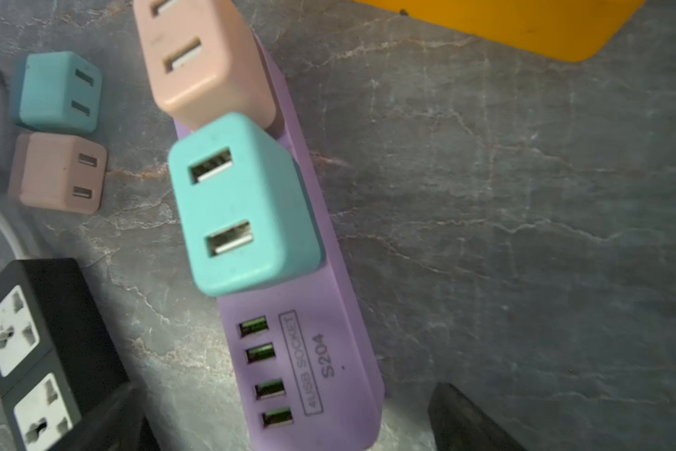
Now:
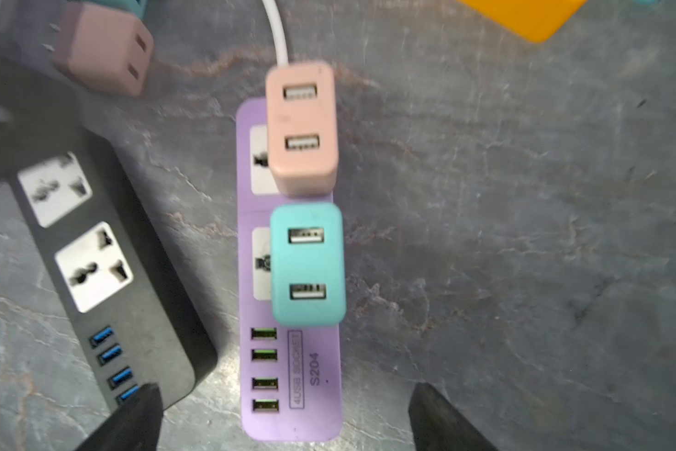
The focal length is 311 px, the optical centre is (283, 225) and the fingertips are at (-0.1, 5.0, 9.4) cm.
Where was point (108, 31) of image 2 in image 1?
[48, 159]
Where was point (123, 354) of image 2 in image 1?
out of view
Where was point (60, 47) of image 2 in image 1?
[16, 182]
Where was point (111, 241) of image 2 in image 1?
[56, 395]
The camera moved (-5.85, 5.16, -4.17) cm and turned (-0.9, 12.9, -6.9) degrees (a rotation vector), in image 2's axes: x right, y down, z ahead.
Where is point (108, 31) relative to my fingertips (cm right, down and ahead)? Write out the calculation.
Match in image 1: (48, 159)
Lens distortion: small
With the camera's turn undone = (48, 159) rotated by (0.9, -12.9, 6.9) degrees = (-75, 98)
Parallax in x = -75 - 108 = -183 px
Pixels from centre = -75 - 283 = -358 px
Depth = (focal length * move right - pixels from centre * move ahead) / parallax = (311 * (-5.85) - (-358) * (-4.17)) / (-183) = (-1819.35 - 1492.86) / (-183) = -3312.21 / (-183) = 18.1 cm
Right of the camera ≈ -10.3 cm
Down from the camera ≈ -10.6 cm
Offset = (right, down, depth) - fingertips = (-10.3, -10.6, 18.1) - (-0.1, 5.0, 9.4) = (-10.2, -15.6, 8.7) cm
If I closed now, would that point be between the fingertips? no
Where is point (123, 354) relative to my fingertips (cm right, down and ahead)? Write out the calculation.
Match in image 1: out of view, so can't triangulate
Estimated depth ≈ 15.8 cm
Right of the camera ≈ -8.2 cm
Down from the camera ≈ 6.2 cm
Offset = (right, down, depth) - fingertips = (-8.2, 6.2, 15.8) - (-0.1, 5.0, 9.4) = (-8.1, 1.2, 6.4) cm
If I closed now, would that point be between the fingertips? no
